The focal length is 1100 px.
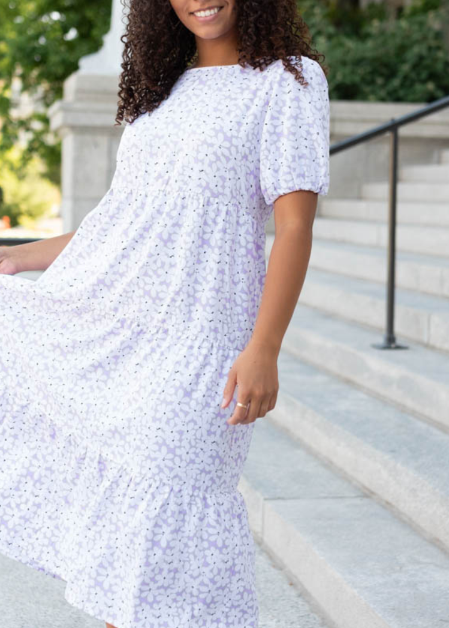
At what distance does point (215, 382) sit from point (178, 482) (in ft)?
0.67

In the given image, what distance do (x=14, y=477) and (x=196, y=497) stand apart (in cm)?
45

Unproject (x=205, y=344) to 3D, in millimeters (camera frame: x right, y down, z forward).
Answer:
(-36, 59, 2107)

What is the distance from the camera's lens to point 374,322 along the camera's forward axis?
5540mm

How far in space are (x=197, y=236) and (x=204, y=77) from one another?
349mm

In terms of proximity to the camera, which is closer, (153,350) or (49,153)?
(153,350)

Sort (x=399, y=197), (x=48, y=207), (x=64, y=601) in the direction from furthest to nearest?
(x=48, y=207) → (x=399, y=197) → (x=64, y=601)

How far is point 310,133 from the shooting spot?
210 centimetres

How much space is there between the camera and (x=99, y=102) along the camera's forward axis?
819cm

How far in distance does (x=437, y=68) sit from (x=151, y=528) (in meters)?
8.94

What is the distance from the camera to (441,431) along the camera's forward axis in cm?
398

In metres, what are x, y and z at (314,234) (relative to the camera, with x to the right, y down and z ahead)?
(0.69, -0.61, 8.46)

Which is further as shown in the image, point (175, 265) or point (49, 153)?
point (49, 153)

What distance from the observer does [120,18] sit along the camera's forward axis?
26.2 ft

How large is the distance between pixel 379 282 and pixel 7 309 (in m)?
4.10

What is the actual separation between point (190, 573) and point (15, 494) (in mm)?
446

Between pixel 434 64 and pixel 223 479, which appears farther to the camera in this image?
pixel 434 64

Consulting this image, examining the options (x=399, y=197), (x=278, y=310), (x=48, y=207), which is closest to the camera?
(x=278, y=310)

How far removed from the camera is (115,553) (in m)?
2.15

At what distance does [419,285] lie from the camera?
5884 millimetres

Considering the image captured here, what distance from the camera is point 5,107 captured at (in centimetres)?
1875

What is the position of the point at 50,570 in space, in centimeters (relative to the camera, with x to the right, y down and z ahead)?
(-37, 54, 229)

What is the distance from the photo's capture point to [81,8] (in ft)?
52.2
